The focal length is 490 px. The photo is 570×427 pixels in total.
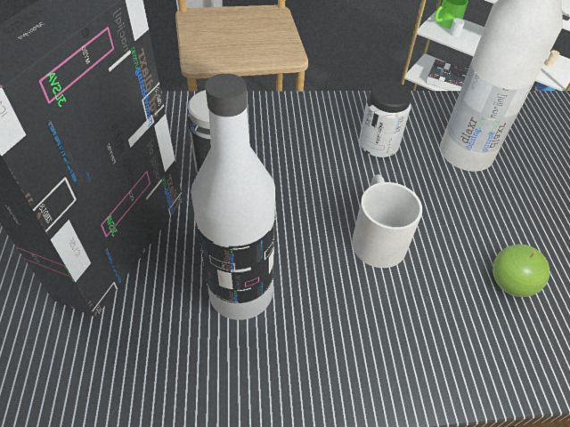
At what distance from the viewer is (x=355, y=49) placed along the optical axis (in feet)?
8.52

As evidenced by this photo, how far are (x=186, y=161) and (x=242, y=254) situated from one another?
0.30 metres

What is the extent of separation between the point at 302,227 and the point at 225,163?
0.28m

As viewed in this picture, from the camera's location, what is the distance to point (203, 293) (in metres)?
0.59

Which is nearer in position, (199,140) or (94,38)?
(94,38)

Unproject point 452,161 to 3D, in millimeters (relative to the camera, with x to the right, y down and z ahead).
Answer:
(262, -81, 742)

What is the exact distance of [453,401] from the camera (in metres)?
0.52

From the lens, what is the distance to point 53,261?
19.27 inches

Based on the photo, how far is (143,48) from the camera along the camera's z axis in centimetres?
48.6

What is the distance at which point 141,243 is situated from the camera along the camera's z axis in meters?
0.61

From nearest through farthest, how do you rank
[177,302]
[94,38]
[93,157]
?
[94,38]
[93,157]
[177,302]

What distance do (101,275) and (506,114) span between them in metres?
0.56

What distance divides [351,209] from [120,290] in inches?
12.45

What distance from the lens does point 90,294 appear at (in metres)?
0.54

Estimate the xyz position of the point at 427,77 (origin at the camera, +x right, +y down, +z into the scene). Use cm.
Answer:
(53.3, -50.7, 178.1)

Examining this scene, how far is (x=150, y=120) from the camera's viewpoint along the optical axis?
53.9 centimetres

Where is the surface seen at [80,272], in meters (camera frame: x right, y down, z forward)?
(-0.207, 0.060, 0.512)

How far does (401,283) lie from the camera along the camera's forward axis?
0.61 m

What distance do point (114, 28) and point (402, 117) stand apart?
1.324 ft

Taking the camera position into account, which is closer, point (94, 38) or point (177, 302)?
point (94, 38)

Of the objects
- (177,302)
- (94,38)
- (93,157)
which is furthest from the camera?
(177,302)

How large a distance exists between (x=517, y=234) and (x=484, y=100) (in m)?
0.19
